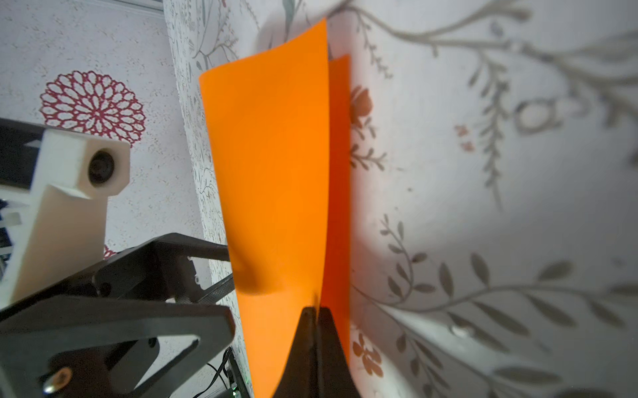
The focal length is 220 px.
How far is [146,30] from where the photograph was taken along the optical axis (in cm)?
53.6

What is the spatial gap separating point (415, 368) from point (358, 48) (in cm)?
10.1

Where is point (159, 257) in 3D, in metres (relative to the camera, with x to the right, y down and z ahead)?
(-0.120, 0.045, 0.169)

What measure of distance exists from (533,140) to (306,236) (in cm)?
7.9

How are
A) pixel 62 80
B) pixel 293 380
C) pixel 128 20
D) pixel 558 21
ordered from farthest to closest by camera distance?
pixel 128 20 > pixel 62 80 > pixel 293 380 > pixel 558 21

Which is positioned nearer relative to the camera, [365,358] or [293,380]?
[293,380]

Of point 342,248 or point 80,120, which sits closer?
point 342,248

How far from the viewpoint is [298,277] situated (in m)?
0.11

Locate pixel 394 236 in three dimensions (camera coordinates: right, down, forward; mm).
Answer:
(25, 13, 73)

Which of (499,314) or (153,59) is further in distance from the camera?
(153,59)

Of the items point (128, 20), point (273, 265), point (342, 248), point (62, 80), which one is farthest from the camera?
point (128, 20)

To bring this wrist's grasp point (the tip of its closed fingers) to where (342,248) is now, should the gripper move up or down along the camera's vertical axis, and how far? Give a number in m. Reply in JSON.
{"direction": "up", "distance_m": 0.029}

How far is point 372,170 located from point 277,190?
0.05 metres

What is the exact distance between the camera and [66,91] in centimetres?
46.9

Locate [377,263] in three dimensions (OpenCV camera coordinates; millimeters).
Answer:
(22, 24, 81)

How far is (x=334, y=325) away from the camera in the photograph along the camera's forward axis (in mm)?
80

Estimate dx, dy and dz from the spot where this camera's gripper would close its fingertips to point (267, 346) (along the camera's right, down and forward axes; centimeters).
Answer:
(-2.9, 3.8, 4.2)

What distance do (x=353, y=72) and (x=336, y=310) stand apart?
0.09 metres

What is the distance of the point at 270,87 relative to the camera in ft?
0.32

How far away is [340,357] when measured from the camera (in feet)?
0.22

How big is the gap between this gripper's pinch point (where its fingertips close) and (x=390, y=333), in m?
0.03

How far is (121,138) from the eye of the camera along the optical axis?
52.4 centimetres

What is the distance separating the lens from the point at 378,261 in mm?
80

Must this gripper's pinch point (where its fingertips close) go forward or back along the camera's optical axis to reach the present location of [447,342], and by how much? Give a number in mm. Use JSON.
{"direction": "back", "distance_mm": 31}

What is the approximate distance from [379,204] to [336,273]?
3.7 centimetres

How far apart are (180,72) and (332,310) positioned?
0.50 metres

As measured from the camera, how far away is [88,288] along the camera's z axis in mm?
117
